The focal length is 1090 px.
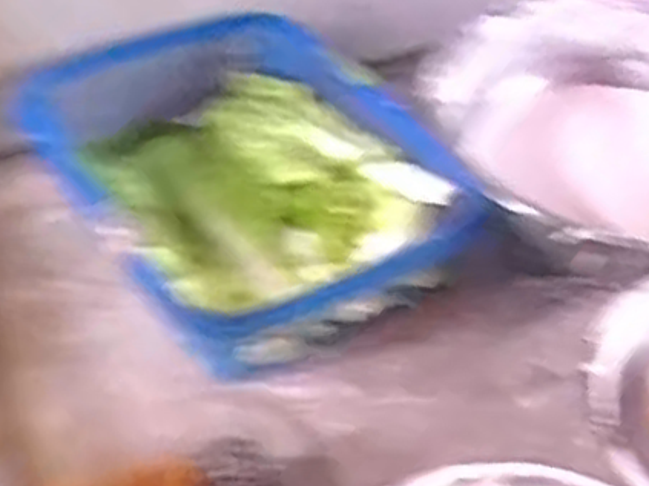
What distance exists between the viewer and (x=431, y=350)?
0.822 metres

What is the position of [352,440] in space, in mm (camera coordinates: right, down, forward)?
(20, 137, 757)

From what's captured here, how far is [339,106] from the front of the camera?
93.6 centimetres

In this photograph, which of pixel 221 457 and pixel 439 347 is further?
pixel 439 347

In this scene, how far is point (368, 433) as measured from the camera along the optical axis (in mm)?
763

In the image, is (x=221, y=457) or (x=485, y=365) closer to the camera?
(x=221, y=457)

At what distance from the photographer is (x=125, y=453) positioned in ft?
2.447

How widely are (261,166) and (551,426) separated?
310 mm

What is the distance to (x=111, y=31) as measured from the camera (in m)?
0.935

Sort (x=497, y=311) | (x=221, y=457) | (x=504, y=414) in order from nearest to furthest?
(x=221, y=457)
(x=504, y=414)
(x=497, y=311)

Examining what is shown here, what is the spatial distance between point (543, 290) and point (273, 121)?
0.894ft

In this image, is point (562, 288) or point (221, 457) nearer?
point (221, 457)

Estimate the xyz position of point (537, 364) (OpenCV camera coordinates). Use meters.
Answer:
(0.158, 0.090, 0.799)

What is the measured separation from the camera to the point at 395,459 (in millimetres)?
746

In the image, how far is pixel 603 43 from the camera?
1.027 m

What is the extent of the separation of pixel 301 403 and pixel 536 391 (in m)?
0.169

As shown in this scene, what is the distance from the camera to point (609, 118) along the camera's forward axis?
38.78 inches

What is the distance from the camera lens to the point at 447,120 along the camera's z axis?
2.849 ft

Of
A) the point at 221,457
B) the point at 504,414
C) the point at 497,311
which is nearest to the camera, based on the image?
the point at 221,457

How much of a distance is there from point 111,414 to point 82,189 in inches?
7.30

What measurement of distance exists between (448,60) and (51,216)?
34.6cm

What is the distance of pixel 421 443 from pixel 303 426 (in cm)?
8.3

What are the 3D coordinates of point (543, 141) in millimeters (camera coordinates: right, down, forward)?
(189, -88, 926)
